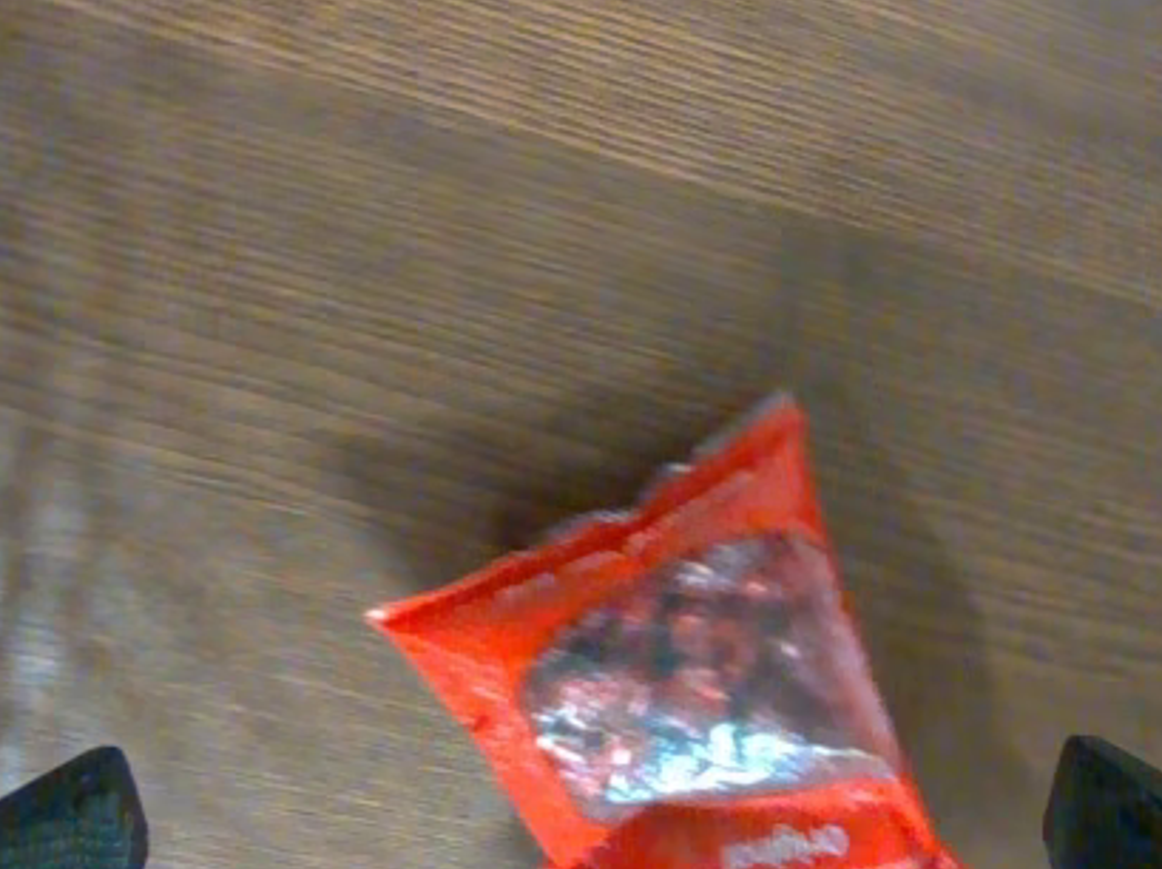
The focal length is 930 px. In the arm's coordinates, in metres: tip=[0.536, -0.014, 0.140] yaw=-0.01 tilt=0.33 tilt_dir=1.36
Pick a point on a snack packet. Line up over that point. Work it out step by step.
Snack packet: at (640, 660)
Where the gripper would land: (562, 545)
Error right in the picture ≈ 0.018 m
Error up in the picture ≈ -0.026 m
Picture right, in the arm's axes = (cos(yaw), sin(yaw)) = (cos(-0.01), sin(-0.01)) = (1.000, -0.010)
Picture up, in the arm's axes = (-sin(yaw), cos(yaw)) = (0.010, 1.000)
Move = error right × picture right + error up × picture up = 0.018 × (1.000, -0.010) + (-0.026) × (0.010, 1.000) = (0.018, -0.026) m
Target = tip + move = (0.536, -0.014) + (0.018, -0.026) = (0.554, -0.040) m
Length of the move = √(0.018² + (-0.026)²) = 0.032 m
Lined up already (within 0.02 m)? 0.032 ≥ 0.02, so no
